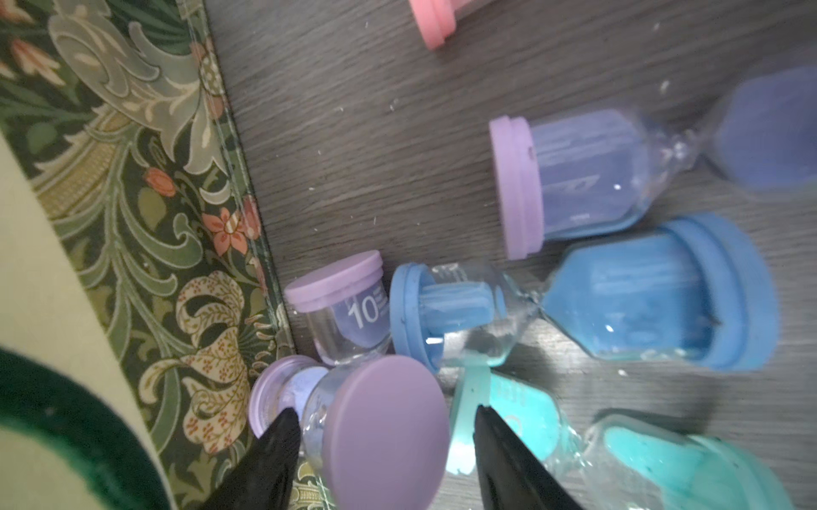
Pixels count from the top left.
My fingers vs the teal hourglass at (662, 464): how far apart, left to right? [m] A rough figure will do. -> 0.10 right
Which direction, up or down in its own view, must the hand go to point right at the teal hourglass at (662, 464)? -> down
